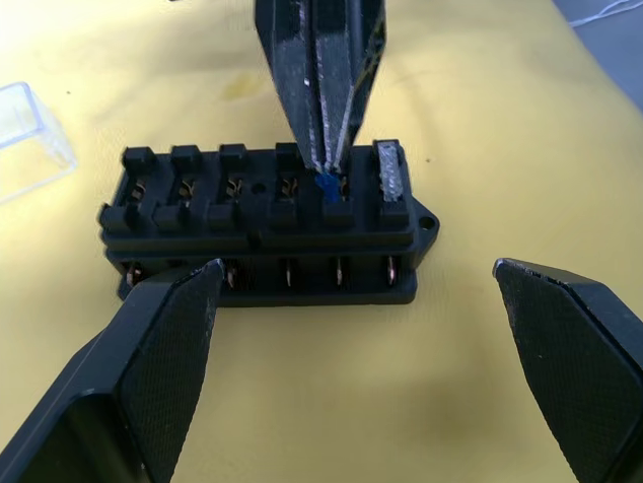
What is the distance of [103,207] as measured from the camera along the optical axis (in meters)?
0.105

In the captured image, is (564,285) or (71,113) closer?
(564,285)

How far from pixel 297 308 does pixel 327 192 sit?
0.038 meters

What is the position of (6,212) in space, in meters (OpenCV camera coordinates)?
(-0.116, -0.011, 0.145)

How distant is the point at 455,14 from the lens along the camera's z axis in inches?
7.87

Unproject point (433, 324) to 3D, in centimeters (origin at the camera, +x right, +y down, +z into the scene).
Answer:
(3.2, 2.3, 11.2)

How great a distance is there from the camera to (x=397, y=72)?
0.575ft

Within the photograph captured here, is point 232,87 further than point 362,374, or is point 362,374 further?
point 232,87

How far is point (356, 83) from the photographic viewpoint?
0.281ft

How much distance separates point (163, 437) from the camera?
0.066 metres

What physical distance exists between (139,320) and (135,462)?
0.021 metres

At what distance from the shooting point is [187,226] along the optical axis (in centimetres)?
10.6

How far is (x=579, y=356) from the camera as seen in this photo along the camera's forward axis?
0.221 ft

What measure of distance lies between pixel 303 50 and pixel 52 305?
108 millimetres

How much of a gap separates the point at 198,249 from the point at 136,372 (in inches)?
2.00

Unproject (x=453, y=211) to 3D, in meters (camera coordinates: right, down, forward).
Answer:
(0.044, -0.010, 0.133)

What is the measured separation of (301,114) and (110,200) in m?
0.094

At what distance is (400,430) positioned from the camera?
0.317 feet

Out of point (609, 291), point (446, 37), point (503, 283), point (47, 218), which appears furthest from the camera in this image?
point (446, 37)

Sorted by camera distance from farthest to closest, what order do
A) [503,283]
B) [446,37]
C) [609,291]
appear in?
[446,37]
[503,283]
[609,291]

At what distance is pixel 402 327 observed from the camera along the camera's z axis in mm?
113

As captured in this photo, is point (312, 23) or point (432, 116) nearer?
point (312, 23)

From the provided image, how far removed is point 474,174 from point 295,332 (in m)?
0.084
